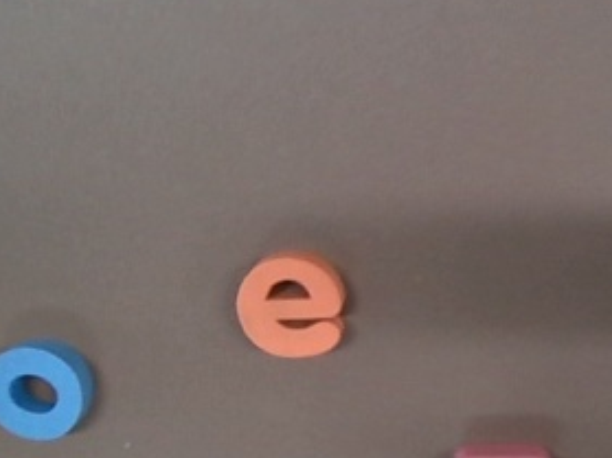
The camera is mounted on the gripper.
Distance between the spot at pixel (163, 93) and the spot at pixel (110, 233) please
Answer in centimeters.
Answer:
Looks like 3.6 cm.
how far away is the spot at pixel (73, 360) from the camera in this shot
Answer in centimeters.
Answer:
Somewhere near 21.9 cm.
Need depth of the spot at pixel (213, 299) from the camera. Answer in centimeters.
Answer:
The depth is 21.7 cm.
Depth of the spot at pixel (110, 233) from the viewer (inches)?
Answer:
Approximately 8.6 in.
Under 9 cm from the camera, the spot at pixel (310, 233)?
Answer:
No
